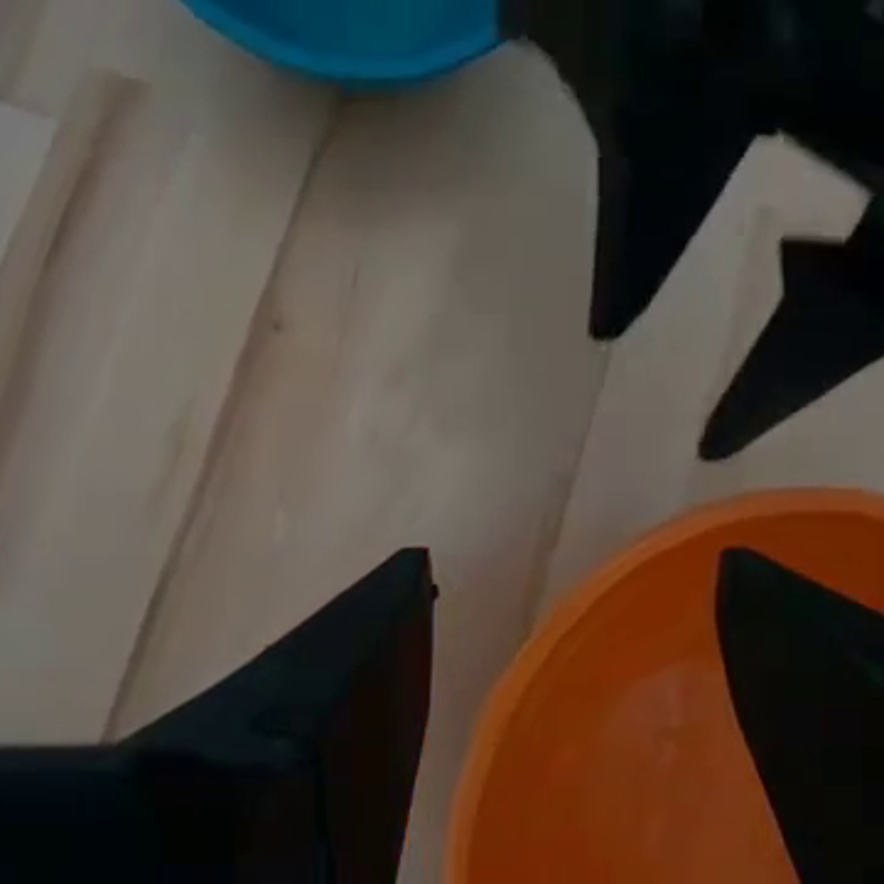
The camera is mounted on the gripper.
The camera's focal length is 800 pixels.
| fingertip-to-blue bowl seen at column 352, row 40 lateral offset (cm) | 7.7 left |
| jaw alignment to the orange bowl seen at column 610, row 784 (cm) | 2.7 right, 17.3 down |
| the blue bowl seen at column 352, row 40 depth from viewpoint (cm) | 32.4 |
